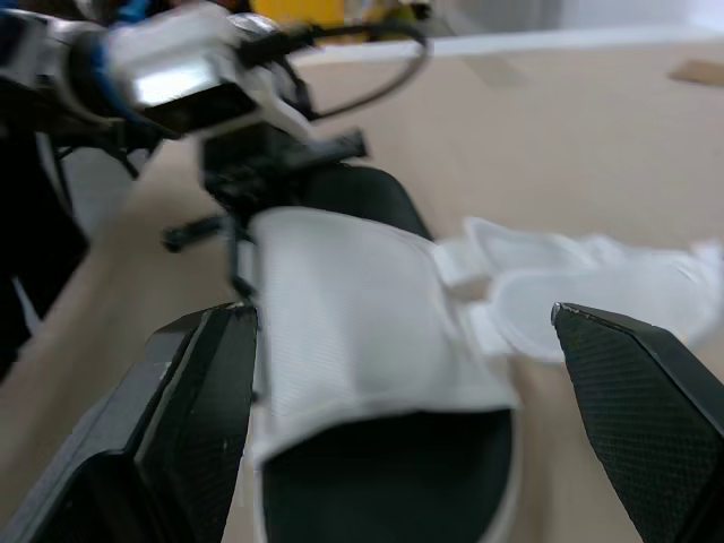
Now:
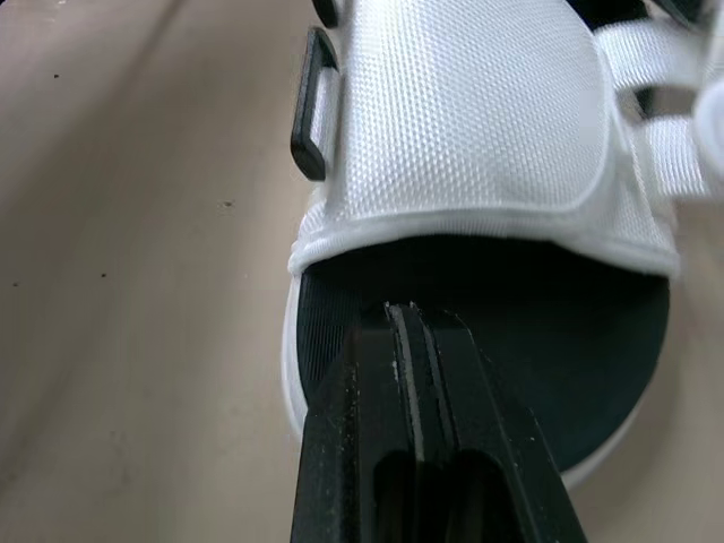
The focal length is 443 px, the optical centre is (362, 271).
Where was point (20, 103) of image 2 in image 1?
[79, 339]
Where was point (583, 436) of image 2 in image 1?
out of view
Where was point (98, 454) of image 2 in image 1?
out of view
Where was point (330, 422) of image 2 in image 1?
on the gripper
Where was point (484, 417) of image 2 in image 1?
on the gripper
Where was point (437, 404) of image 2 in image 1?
out of view
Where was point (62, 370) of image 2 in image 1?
out of view
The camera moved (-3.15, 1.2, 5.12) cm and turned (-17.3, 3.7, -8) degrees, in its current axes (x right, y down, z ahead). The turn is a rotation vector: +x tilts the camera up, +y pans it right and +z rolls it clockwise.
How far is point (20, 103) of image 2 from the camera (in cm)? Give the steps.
Match in image 1: (79, 339)
Lens distortion: small
Without the rotation = (79, 339) rotated by (17.3, -3.7, 8) degrees = (35, 160)
Disparity in y = 160 - 103 = 57 px
Pixels from centre = 160 - 271 = -111 px
Depth = (focal length × move down - pixels from centre × move ahead) / disparity = (443 × 1.2 - (-111) × 5.12) / 57 = (531.6 - (-568.32)) / 57 = 1099.92 / 57 = 19.3 cm
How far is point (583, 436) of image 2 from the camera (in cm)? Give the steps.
Match in image 1: out of view, so can't triangulate
Depth by eye ≈ 9.0 cm
